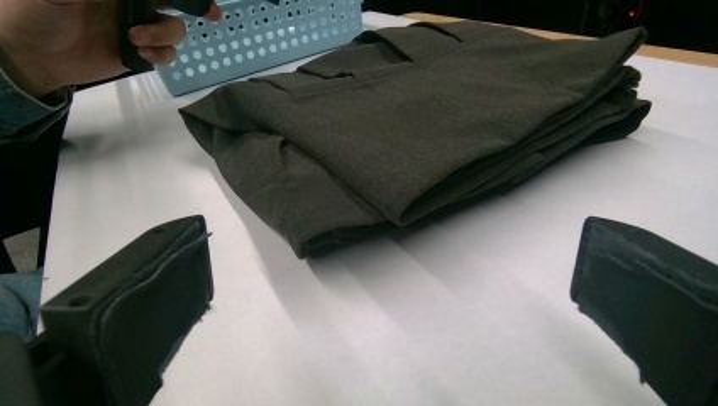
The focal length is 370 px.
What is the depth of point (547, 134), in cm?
20.3
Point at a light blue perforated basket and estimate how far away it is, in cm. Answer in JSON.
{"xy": [271, 32], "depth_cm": 44.3}
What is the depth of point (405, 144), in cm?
18.5
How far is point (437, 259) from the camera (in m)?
0.184
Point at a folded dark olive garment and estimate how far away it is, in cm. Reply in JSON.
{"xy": [424, 119], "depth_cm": 20.6}
